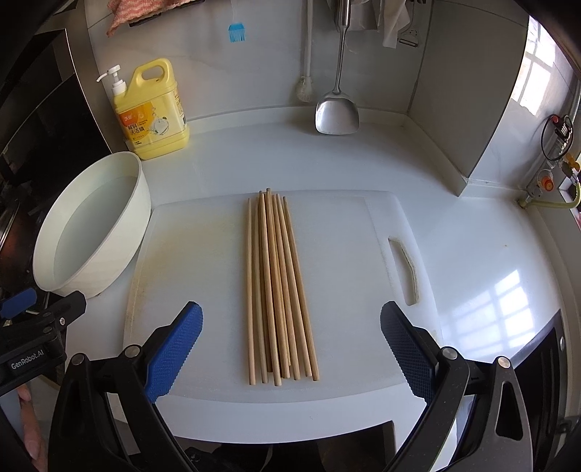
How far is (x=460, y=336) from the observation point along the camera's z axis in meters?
0.21

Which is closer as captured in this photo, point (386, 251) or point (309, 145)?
point (386, 251)

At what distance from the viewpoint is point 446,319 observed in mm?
228

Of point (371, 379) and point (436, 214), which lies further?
point (436, 214)

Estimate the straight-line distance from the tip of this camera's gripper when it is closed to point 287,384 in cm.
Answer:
11.7

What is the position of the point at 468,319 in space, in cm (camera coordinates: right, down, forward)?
(24.5, 9.9, 22.6)

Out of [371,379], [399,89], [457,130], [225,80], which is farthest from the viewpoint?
[399,89]

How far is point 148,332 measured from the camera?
0.21m

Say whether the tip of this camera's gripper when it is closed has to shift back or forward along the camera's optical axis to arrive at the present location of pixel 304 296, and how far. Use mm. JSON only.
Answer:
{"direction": "forward", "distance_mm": 107}

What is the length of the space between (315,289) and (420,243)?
0.18 metres

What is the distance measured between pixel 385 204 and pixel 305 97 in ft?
0.99

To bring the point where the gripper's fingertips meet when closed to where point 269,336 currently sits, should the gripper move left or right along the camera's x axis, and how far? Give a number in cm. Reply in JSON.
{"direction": "left", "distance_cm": 2.3}

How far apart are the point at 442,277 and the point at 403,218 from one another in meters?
0.11

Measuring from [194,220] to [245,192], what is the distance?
0.295 ft

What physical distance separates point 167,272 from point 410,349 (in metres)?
0.28

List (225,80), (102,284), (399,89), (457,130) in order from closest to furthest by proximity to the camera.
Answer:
(102,284) < (457,130) < (225,80) < (399,89)

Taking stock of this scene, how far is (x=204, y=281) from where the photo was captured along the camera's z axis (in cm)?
24.9

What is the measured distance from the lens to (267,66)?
351mm

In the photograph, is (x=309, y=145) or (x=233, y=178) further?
(x=309, y=145)

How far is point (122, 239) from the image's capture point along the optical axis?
0.764 ft

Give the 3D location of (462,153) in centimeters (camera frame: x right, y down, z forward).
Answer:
(33.9, -18.9, 31.9)

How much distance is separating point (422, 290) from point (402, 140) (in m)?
0.38

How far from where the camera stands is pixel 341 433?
16.5 centimetres

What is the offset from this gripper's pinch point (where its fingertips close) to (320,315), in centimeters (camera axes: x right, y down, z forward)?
(3.0, 3.5, 10.1)

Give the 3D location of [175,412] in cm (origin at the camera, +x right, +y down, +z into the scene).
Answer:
(-12.8, 18.1, 17.1)

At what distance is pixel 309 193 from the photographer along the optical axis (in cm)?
32.2

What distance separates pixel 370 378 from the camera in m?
0.19
